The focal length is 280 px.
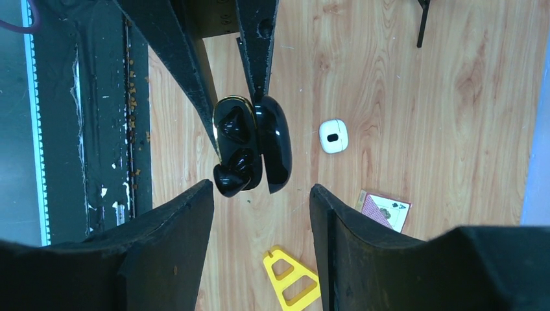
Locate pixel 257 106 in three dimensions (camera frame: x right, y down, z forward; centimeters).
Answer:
(-0.7, -2.4, 13.9)

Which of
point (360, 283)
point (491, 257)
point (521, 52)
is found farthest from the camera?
point (521, 52)

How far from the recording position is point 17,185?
0.409 meters

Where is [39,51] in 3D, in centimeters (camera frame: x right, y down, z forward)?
(-32.9, -14.5, 38.9)

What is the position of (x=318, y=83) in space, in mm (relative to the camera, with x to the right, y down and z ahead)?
(77, -117, 460)

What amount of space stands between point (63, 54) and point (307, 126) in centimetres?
37.9

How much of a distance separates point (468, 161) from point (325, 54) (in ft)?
1.124

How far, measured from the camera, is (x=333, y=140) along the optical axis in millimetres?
453

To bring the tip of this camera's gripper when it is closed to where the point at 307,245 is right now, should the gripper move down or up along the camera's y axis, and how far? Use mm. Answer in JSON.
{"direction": "down", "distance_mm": 146}

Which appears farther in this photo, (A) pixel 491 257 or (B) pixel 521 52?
(B) pixel 521 52

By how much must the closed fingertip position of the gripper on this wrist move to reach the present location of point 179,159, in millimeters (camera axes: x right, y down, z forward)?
(-141, -9, 293)

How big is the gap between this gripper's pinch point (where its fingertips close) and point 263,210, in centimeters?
33.4

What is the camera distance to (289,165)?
0.141 meters

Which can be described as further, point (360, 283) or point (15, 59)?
point (15, 59)

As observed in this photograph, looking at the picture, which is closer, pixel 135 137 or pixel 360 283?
pixel 360 283

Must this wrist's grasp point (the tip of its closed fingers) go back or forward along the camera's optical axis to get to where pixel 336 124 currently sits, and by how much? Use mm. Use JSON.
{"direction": "forward", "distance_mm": 302}

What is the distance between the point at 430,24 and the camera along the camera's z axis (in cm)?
47.6

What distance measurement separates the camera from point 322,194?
0.120 metres

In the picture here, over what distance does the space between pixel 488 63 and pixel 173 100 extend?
1.831 ft

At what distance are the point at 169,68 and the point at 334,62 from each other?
1.237 ft

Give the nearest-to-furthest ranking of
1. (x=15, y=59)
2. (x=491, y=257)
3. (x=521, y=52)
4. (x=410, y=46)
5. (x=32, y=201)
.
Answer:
(x=491, y=257) < (x=15, y=59) < (x=32, y=201) < (x=410, y=46) < (x=521, y=52)

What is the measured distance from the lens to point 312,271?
19.58 inches

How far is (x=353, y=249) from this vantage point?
6.8cm

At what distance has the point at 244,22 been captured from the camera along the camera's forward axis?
121mm

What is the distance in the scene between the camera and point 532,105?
1.728 ft

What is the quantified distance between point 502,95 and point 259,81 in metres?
0.576

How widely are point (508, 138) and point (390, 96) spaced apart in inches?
10.34
